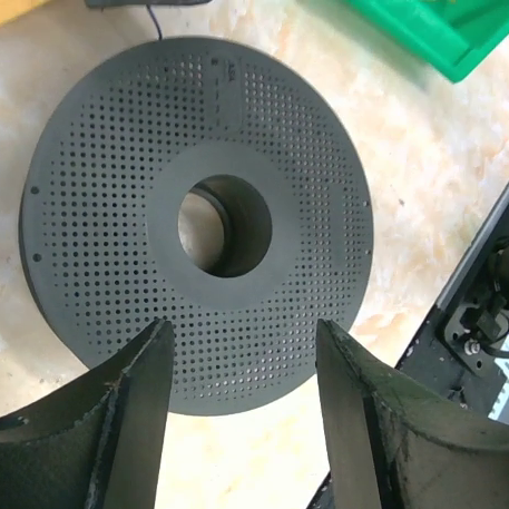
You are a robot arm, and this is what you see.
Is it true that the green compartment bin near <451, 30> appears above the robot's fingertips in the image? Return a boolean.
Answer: True
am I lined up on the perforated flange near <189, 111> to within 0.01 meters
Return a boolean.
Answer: False
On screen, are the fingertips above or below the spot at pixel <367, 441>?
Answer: Above
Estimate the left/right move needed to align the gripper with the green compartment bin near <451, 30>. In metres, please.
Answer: right 0.158
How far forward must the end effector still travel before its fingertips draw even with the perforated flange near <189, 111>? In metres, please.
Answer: 0.139
